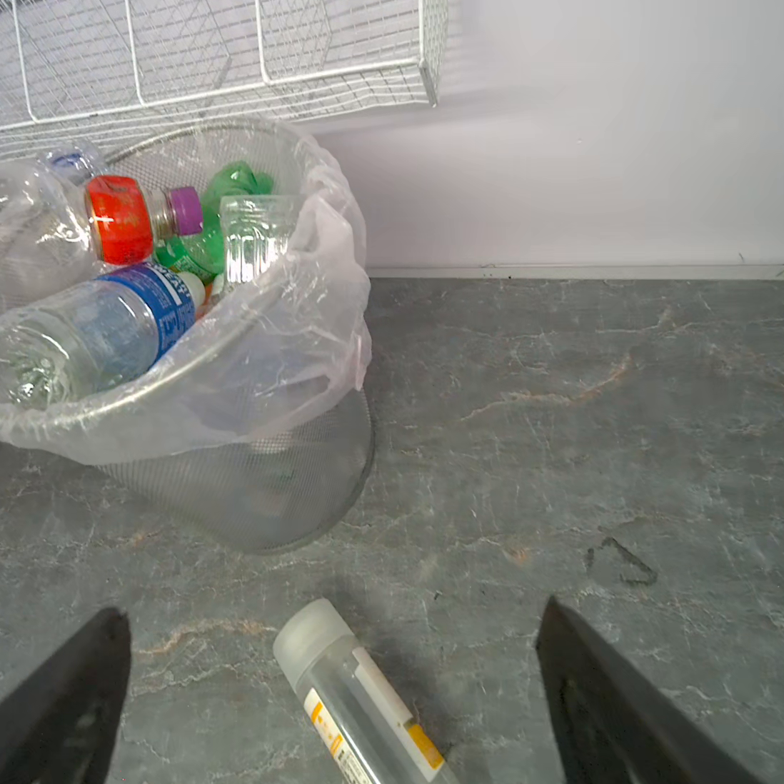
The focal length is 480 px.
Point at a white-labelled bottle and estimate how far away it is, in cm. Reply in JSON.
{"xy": [394, 767], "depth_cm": 30.9}
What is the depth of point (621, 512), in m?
0.404
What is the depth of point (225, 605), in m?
0.448
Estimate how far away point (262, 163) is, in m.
0.371
